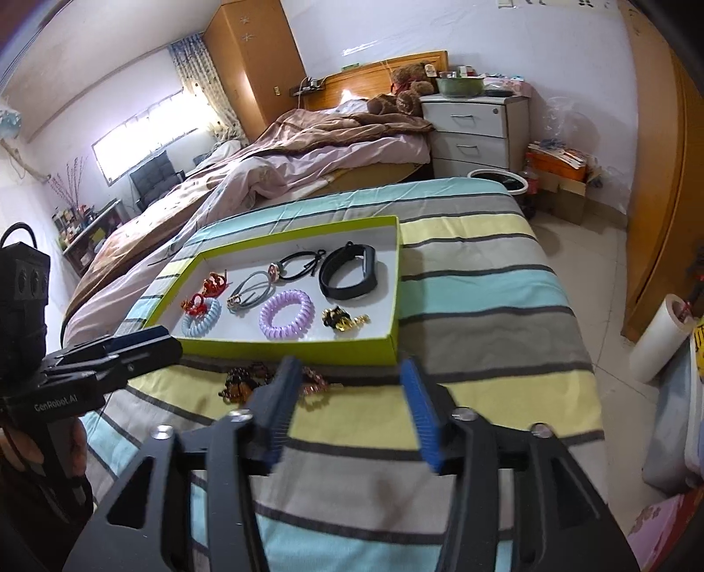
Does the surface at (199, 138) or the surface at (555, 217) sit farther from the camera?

The surface at (199, 138)

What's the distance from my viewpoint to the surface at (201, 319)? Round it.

About 0.3 m

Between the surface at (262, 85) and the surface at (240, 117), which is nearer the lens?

The surface at (262, 85)

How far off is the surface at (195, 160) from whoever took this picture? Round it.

About 2.3 m

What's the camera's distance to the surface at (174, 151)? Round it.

About 2.1 m

